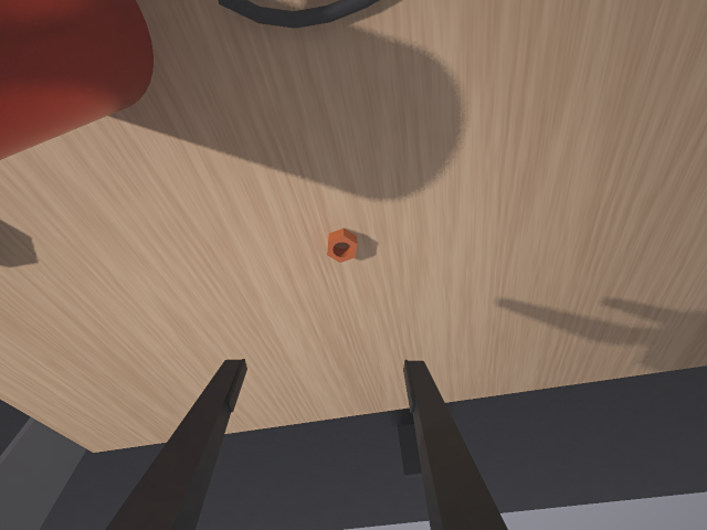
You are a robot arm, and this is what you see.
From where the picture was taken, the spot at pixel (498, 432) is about 222.5 centimetres away.
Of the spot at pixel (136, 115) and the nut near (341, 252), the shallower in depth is the spot at pixel (136, 115).
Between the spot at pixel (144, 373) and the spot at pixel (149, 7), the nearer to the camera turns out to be the spot at pixel (149, 7).
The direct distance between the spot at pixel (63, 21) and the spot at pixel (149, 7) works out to 5.4 centimetres.
